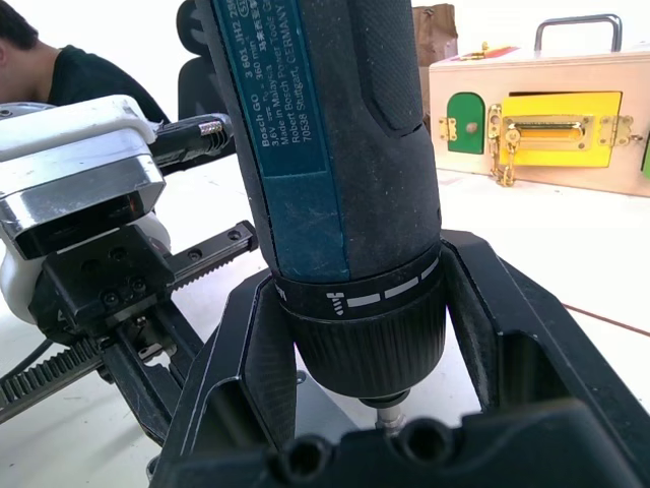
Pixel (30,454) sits 16 cm from the camera.
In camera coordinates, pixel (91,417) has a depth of 17 cm.
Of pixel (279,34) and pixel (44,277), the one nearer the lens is pixel (279,34).
